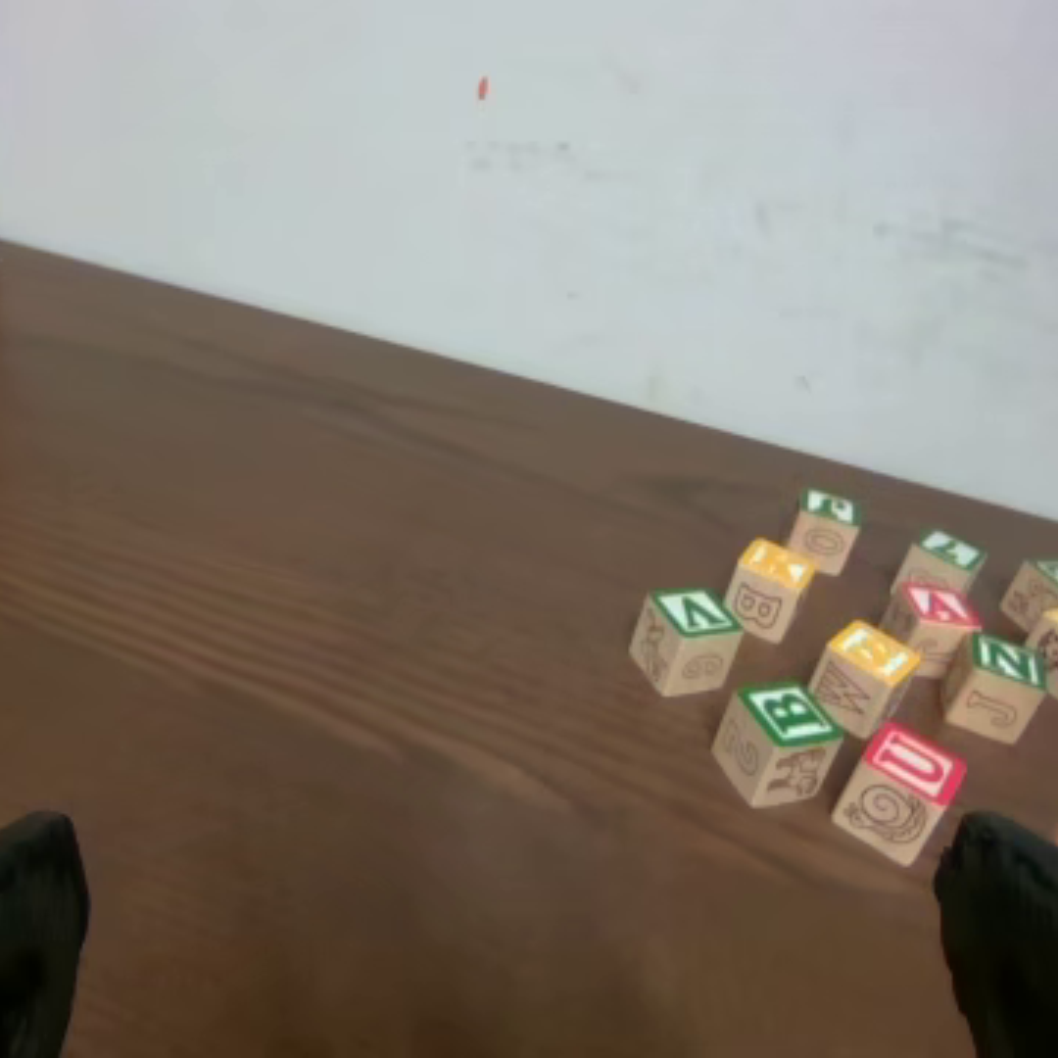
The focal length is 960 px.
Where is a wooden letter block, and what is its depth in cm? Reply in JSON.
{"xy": [897, 794], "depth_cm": 31.8}
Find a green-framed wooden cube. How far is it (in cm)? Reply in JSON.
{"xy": [780, 736], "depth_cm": 32.6}
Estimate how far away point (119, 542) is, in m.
0.405
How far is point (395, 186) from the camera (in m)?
0.599
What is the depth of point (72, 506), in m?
0.420
